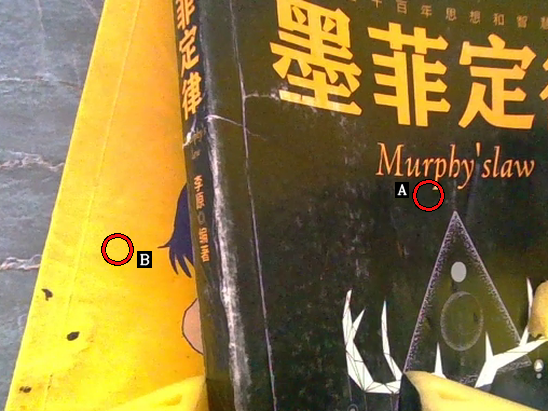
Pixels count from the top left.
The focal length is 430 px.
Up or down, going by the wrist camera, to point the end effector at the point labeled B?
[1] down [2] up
[2] up
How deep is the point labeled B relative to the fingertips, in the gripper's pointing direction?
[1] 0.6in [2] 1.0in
[2] 1.0in
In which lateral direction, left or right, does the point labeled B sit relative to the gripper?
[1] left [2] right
[1] left
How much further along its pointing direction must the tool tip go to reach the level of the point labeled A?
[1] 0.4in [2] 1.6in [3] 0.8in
[2] 1.6in
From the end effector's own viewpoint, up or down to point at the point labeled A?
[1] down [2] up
[2] up
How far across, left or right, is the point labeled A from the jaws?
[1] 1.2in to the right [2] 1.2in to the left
[1] 1.2in to the right
